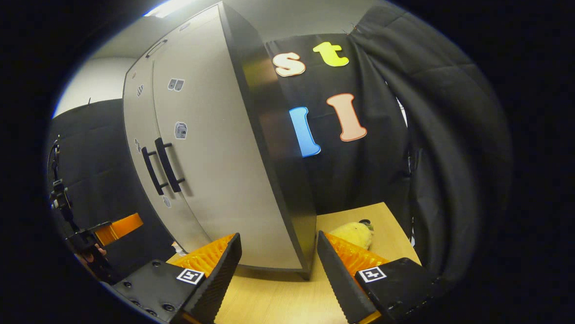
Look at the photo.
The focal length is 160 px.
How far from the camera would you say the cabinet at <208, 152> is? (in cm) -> 27.3 centimetres
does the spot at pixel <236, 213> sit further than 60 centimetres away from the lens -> no
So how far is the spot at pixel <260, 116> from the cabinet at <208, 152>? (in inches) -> 4.9 inches
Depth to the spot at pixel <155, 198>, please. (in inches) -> 14.9 inches
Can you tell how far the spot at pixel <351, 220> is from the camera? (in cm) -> 70.5 centimetres
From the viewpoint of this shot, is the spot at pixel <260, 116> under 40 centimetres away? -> yes
